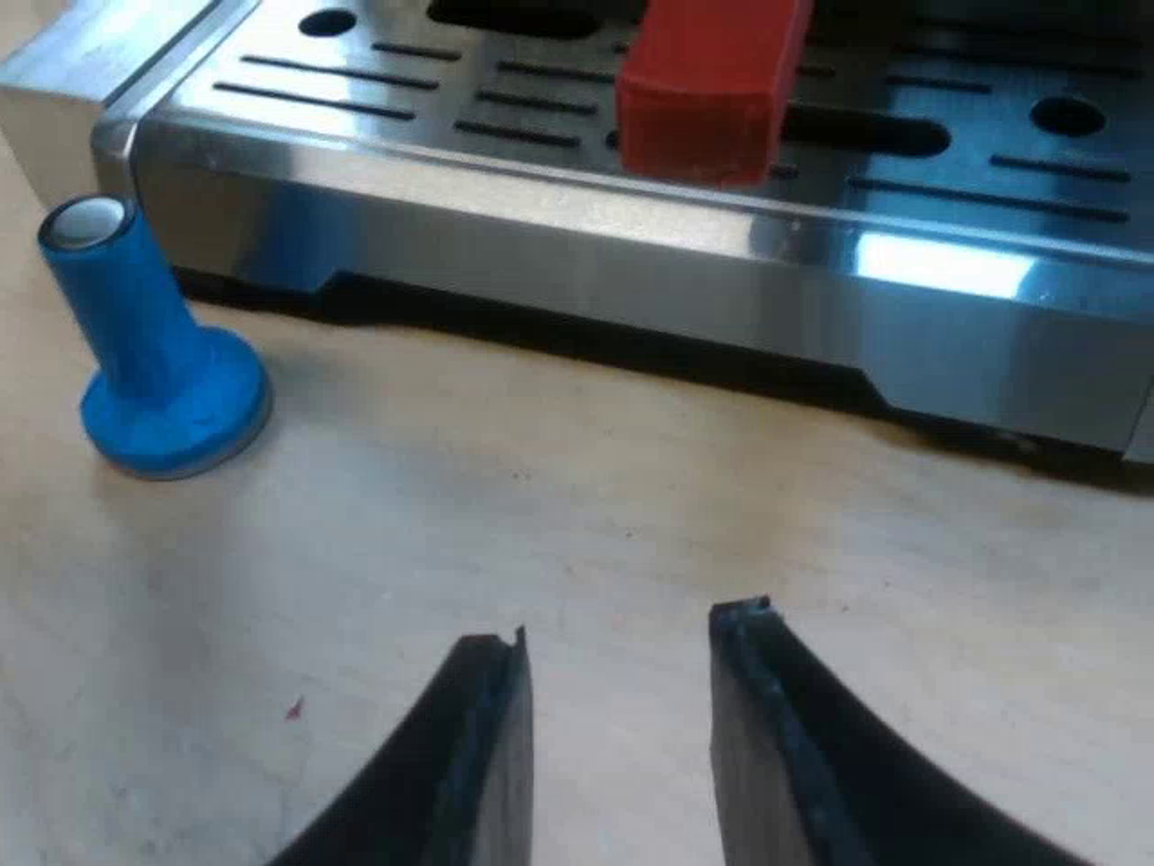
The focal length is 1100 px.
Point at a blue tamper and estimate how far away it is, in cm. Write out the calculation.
Position in the image: (154, 343)
Edge pixels: (126, 200), (194, 475)
Apparent size = √((194 - 126)² + (475 - 200)²) = 283 px
Real size ≈ 7.6 cm
Distance from the camera = focal length × real size / apparent size = 1100 × 7.6 / 283 = 29.5 cm
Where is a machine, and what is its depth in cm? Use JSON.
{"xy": [595, 253], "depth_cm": 28.6}
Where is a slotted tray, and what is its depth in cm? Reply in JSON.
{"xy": [361, 82], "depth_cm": 32.6}
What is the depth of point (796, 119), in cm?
30.5
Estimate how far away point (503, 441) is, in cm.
30.9
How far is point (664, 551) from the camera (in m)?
0.281
